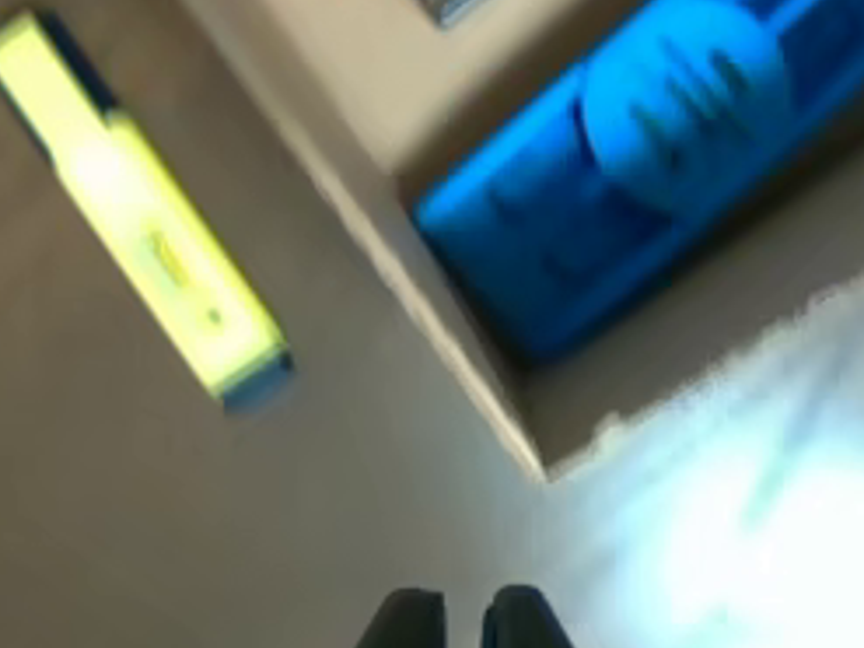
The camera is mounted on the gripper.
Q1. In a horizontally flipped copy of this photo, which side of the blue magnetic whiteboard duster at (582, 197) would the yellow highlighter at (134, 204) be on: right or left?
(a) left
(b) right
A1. b

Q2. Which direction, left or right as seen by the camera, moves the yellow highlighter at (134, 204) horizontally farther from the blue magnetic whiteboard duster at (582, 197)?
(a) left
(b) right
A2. a

